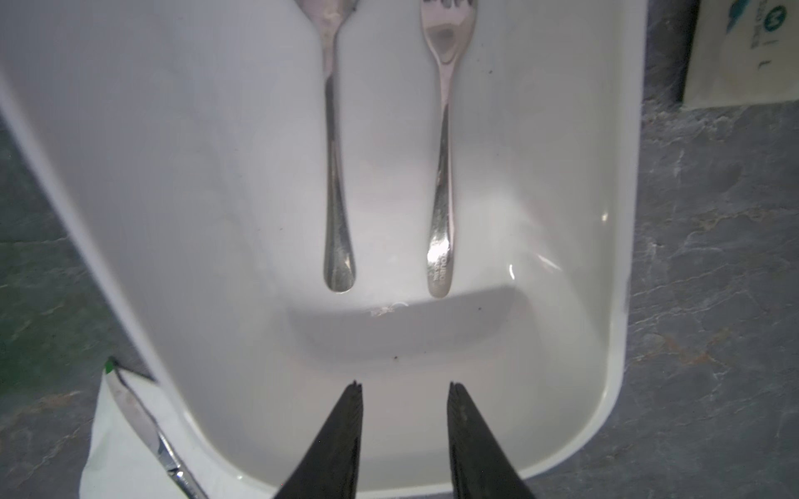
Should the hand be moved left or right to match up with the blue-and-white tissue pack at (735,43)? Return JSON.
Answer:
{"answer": "right"}
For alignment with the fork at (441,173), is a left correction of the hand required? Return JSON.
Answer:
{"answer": false}
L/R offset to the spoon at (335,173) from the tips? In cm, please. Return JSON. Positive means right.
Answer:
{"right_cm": -3.2}
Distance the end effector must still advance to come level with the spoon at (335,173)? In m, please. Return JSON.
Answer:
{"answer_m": 0.078}
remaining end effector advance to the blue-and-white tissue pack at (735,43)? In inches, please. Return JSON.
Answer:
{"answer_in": 2.2}
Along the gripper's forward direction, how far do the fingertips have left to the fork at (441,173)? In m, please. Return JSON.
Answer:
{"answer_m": 0.077}
